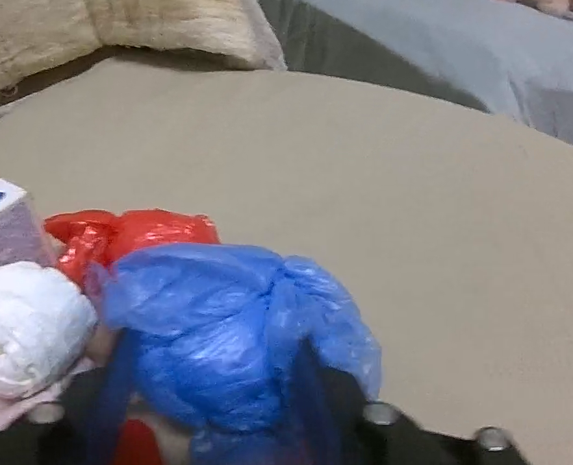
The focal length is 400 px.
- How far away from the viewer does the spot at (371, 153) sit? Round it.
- That's 24 centimetres.
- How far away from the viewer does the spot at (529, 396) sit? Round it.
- That's 13 centimetres.
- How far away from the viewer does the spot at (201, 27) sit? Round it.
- That's 31 centimetres.
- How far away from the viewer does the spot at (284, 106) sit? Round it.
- That's 28 centimetres.
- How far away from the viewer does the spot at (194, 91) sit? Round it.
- That's 31 centimetres.
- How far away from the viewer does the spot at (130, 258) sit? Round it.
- That's 12 centimetres.
